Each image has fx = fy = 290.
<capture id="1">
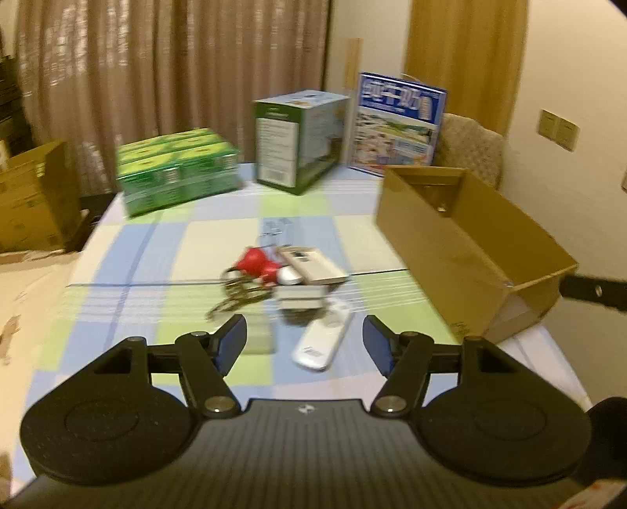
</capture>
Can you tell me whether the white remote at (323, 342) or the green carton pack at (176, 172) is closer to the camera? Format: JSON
{"answer": "white remote"}
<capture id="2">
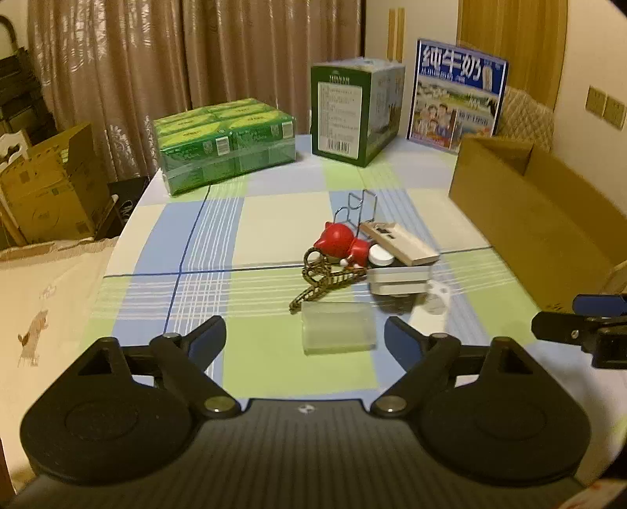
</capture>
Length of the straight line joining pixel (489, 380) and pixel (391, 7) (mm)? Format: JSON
{"answer_mm": 1267}
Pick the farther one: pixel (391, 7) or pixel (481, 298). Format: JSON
{"answer": "pixel (391, 7)"}
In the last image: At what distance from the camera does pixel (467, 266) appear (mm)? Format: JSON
{"answer_mm": 368}
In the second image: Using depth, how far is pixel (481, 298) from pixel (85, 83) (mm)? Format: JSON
{"answer_mm": 1851}
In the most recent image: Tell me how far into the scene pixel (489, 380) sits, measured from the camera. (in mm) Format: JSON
{"answer_mm": 61}
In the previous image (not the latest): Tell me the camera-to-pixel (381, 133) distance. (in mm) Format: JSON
{"answer_mm": 702}
